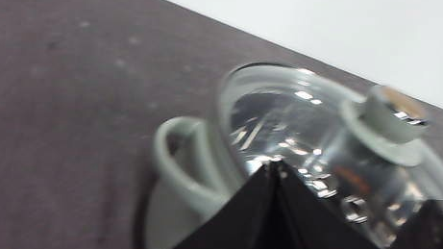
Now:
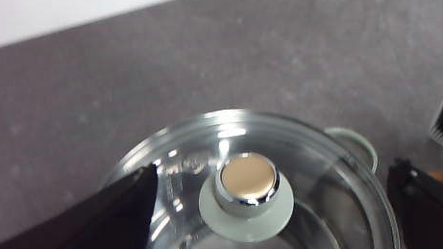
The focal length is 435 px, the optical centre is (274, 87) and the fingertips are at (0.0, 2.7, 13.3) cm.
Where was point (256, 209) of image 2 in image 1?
[401, 126]
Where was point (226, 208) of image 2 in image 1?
[370, 115]
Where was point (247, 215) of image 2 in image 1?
[386, 131]
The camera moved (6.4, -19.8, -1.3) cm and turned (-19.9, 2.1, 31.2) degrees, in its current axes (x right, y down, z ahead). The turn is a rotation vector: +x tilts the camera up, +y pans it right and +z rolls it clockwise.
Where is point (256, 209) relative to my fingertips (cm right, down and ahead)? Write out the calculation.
Match in image 1: (401, 126)
Lens distortion: small
With the camera's turn undone = (401, 126) rotated by (19.9, -2.1, -31.2) degrees = (351, -92)
Shift in y = -92 - 209 = -301 px
Pixels from centre = -92 - 87 = -179 px
Depth = (focal length * move down - pixels from centre * move ahead) / shift = (435 * (-19.8) - (-179) * (-1.3)) / (-301) = (-8613 - 232.7) / (-301) = -8845.7 / (-301) = 29.4 cm
Right of the camera = (x - centre x) * depth / focal length = (256 - 274) * 29.4 / 435 = -1.2 cm
Down from the camera = (y - centre y) * depth / focal length = (209 - 87) * 29.4 / 435 = 8.2 cm
Offset = (right, down, depth) - fingertips = (-1.2, 8.2, 29.4) - (0.0, 2.7, 13.3) = (-1.2, 5.5, 16.1) cm
Between the fingers? no
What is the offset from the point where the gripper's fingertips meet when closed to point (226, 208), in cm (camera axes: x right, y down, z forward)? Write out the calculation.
Match in image 1: (370, 115)
Lens distortion: small
With the camera's turn undone = (370, 115) rotated by (19.9, -2.1, -31.2) degrees = (318, -85)
Shift in y = -85 - 208 = -293 px
Pixels from centre = -85 - 87 = -172 px
Depth = (focal length * move down - pixels from centre * move ahead) / shift = (435 * (-19.8) - (-172) * (-1.3)) / (-293) = (-8613 - 223.6) / (-293) = -8836.6 / (-293) = 30.2 cm
Right of the camera = (x - centre x) * depth / focal length = (226 - 274) * 30.2 / 435 = -3.3 cm
Down from the camera = (y - centre y) * depth / focal length = (208 - 87) * 30.2 / 435 = 8.4 cm
Offset = (right, down, depth) - fingertips = (-3.3, 8.4, 30.2) - (0.0, 2.7, 13.3) = (-3.3, 5.7, 16.9) cm
Between the fingers? no
